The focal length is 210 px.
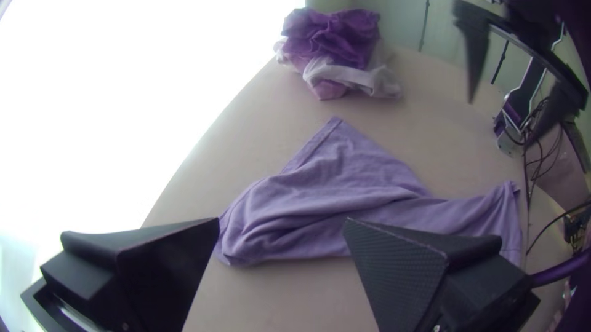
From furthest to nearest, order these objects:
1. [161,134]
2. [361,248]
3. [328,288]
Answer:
[161,134] > [328,288] > [361,248]

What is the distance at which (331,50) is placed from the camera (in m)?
0.344

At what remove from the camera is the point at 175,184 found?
39.4 centimetres

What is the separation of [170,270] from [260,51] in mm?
805

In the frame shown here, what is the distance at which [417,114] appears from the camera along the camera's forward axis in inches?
14.68

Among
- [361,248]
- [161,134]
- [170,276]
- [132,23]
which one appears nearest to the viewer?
[170,276]

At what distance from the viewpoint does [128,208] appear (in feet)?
1.298

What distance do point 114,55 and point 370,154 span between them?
0.576 meters

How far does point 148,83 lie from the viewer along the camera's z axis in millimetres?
420

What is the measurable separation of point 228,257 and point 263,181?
0.128 m

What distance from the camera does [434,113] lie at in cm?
36.6

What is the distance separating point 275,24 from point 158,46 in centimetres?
50.7

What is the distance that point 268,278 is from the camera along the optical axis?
27.8 centimetres

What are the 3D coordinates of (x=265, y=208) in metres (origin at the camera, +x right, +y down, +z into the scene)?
(-0.021, 0.055, 0.301)

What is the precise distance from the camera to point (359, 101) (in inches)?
16.40

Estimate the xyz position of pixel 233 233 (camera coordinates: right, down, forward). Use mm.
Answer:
(-71, 94, 300)

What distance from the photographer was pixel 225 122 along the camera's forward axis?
0.455 m

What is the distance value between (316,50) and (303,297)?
427 mm

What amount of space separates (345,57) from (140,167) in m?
0.536

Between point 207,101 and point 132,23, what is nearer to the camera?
point 132,23

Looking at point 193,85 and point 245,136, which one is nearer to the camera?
point 245,136

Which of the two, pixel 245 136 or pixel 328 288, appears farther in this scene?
pixel 245 136

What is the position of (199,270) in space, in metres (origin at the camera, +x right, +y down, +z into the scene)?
(-0.037, 0.046, 0.084)
